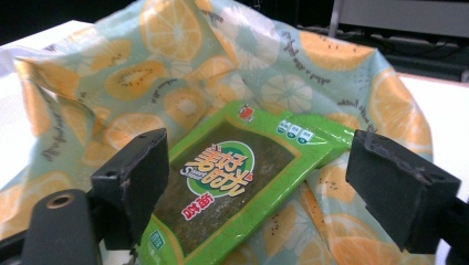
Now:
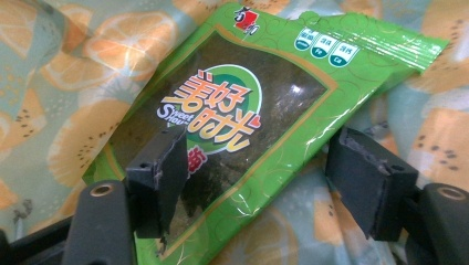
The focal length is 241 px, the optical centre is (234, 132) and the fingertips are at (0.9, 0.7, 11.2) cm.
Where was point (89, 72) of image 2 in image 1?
[107, 153]
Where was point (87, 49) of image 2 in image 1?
[107, 138]
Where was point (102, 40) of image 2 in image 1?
[116, 132]
